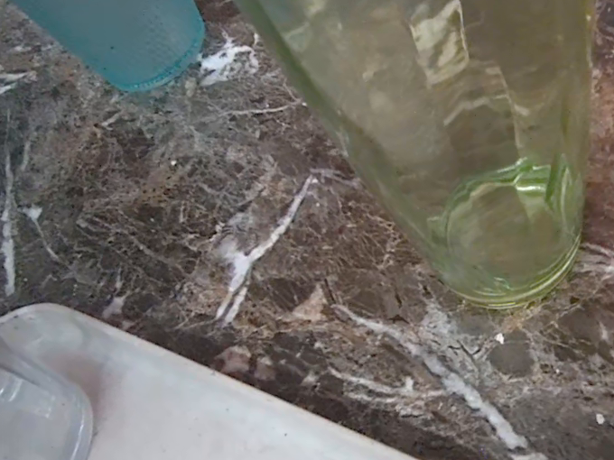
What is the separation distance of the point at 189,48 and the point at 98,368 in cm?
16.1

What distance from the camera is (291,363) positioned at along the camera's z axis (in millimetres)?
244

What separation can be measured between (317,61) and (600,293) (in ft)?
0.416

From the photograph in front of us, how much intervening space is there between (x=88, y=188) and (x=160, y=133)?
4.1cm

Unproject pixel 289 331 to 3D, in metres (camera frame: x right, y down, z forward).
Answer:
(-0.005, 0.038, 0.253)

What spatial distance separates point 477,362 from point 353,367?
48 millimetres

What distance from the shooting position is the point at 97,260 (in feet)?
1.044

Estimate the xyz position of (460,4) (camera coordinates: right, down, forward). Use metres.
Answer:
(0.030, -0.039, 0.121)

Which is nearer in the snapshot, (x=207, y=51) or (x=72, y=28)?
(x=72, y=28)

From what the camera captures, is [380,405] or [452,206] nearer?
[452,206]

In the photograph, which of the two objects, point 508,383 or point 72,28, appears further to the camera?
point 72,28

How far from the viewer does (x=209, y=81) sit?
13.87 inches

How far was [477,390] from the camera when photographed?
0.203 m

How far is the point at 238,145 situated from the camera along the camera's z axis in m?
0.320

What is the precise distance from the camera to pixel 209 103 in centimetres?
34.3

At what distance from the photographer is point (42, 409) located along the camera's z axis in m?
0.248

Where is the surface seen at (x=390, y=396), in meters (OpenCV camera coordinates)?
(0.029, 0.056, 0.218)

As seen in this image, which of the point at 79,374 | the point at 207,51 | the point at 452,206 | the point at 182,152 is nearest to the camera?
the point at 452,206

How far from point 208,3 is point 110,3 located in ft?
0.222

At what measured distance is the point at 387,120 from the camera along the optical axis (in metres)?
0.146

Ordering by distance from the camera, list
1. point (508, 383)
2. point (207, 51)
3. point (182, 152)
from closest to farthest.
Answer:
point (508, 383) → point (182, 152) → point (207, 51)

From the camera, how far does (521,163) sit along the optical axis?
6.13 inches

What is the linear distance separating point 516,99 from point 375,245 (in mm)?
122
